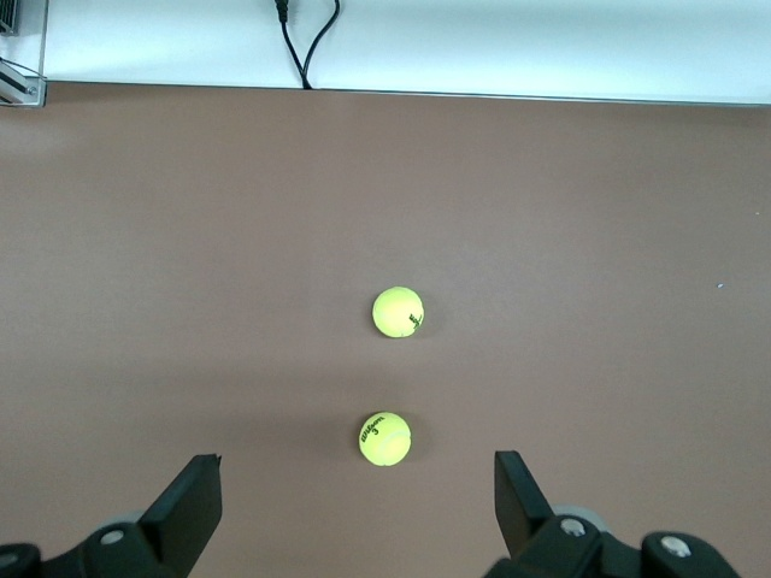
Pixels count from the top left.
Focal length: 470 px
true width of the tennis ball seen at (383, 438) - 6 cm
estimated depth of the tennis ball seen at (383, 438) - 59 cm
